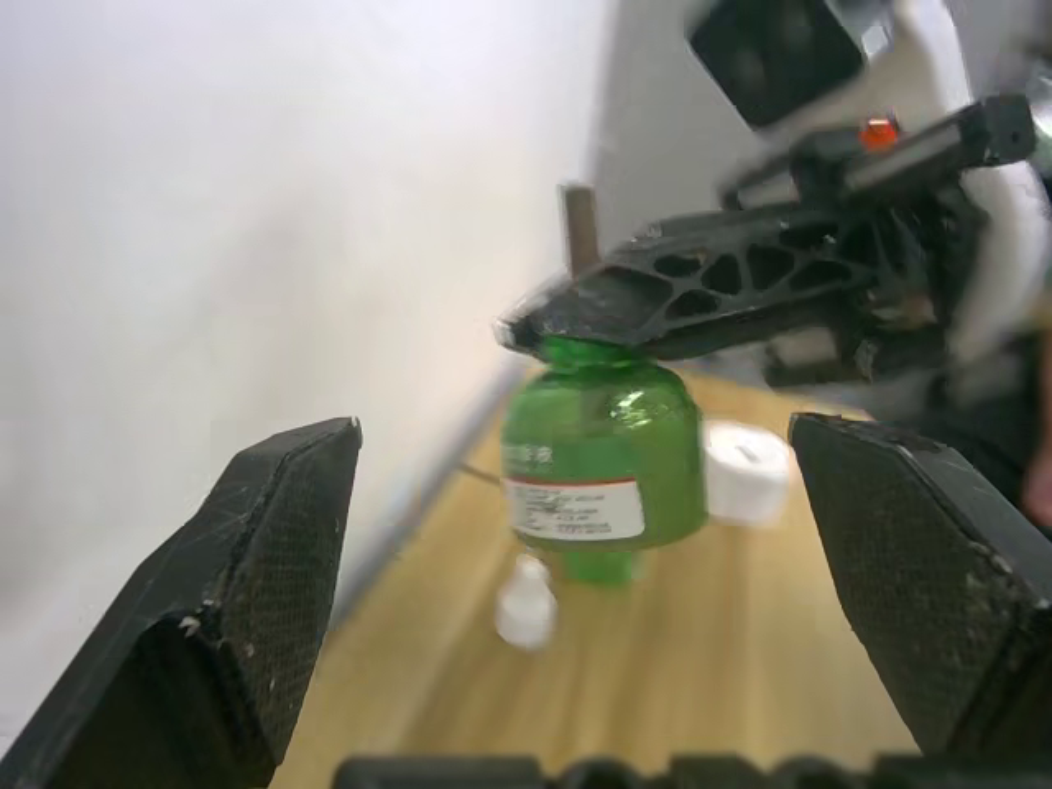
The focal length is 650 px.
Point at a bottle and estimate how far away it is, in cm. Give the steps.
Position in the image: (595, 469)
Endpoints: (501, 467), (701, 454)
Apparent size = √((701 - 501)² + (467 - 454)²) = 200 px
Actual size ≈ 4.4 cm
Distance from the camera = focal length × actual size / apparent size = 650 × 4.4 / 200 = 14.3 cm
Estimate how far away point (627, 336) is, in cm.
13.1
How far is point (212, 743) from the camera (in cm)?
6.1
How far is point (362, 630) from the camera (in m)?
0.32
